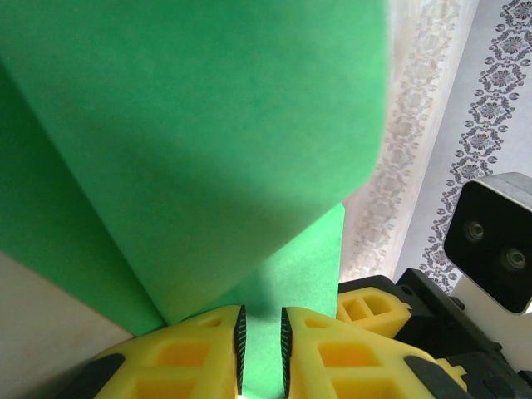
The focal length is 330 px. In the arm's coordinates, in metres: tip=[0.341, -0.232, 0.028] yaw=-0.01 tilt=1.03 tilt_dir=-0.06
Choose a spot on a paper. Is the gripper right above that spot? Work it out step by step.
Paper: at (207, 125)
Spot straight below the gripper: (249, 314)
Offset right in the picture ≈ -0.011 m
Offset up in the picture ≈ 0.059 m
Picture right, in the arm's axes = (cos(yaw), sin(yaw)) = (cos(-0.01), sin(-0.01)) = (1.000, -0.010)
Picture up, in the arm's axes = (-sin(yaw), cos(yaw)) = (0.010, 1.000)
Move = offset right * picture right + offset up * picture up = -0.011 * (1.000, -0.010) + 0.059 * (0.010, 1.000) = (-0.010, 0.059) m
Target = tip + move = (0.341, -0.232) + (-0.010, 0.059) = (0.331, -0.173) m
Distance to move = sqrt((-0.010)^2 + 0.059^2) = 0.060 m
Lined up (within 0.02 m)? 0.060 >= 0.02, so no
